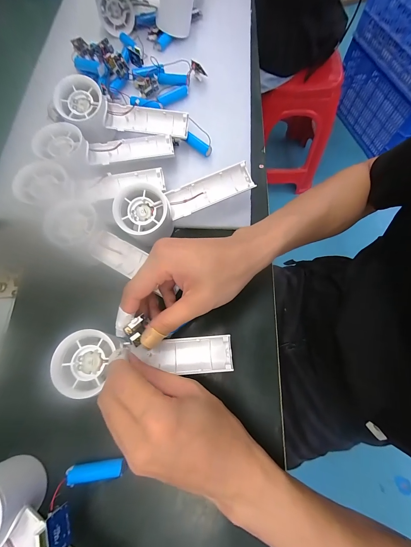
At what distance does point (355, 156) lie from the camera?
1.399 m

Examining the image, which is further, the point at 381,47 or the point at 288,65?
the point at 381,47

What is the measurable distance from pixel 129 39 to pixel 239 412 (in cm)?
58.7

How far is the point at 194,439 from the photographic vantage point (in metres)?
0.144

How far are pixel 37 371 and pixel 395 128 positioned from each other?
1629 mm

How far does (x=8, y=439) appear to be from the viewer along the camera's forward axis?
23.9cm

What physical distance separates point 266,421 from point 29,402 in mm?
265

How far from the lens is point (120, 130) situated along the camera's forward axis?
0.330 metres

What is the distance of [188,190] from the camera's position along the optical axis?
28.4cm

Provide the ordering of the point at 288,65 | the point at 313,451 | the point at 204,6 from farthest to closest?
the point at 288,65
the point at 204,6
the point at 313,451

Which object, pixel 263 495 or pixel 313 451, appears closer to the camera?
pixel 263 495

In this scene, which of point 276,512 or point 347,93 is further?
point 347,93

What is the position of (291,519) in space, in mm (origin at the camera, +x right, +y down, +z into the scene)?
(62, 176, 160)

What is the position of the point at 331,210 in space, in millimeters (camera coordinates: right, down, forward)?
(146, -71, 279)

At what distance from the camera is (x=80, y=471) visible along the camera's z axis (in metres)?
0.213

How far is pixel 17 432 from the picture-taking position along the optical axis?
0.246 m

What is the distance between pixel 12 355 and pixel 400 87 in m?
1.655

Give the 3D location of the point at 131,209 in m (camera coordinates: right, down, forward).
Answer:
(-0.079, -0.067, 0.267)

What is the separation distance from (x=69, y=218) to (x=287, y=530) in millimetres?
333

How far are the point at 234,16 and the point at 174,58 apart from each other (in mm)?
181

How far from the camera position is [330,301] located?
1.288 ft

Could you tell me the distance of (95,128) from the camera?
315mm

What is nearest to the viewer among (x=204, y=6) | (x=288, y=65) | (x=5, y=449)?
(x=5, y=449)
